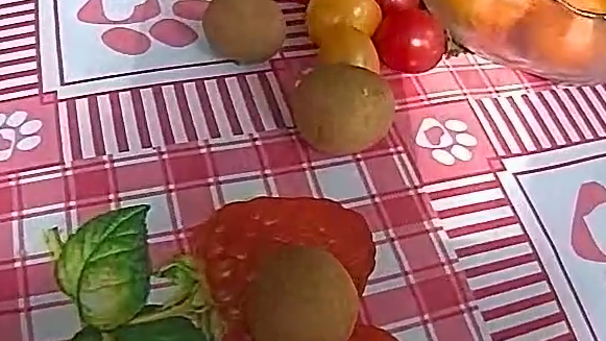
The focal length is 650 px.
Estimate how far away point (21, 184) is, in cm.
17.4
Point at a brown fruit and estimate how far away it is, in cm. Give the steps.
Pixel: (339, 103)
Opposite edges: (291, 108), (393, 108)
Span in the image = 393 − 291 = 102 px
Physical span ≈ 2.8 cm
Distance from the camera = focal length × physical span ÷ span in the image = 650 × 2.8 ÷ 102 = 17.8 cm
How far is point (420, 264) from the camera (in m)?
0.162
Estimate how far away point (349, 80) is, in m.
0.167
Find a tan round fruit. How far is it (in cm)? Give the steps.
Pixel: (305, 300)
Opposite edges: (245, 306), (358, 306)
Span in the image = 358 − 245 = 113 px
Physical span ≈ 2.4 cm
Distance from the camera = focal length × physical span ÷ span in the image = 650 × 2.4 ÷ 113 = 13.8 cm
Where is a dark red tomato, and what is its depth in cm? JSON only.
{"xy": [409, 42], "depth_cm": 19.1}
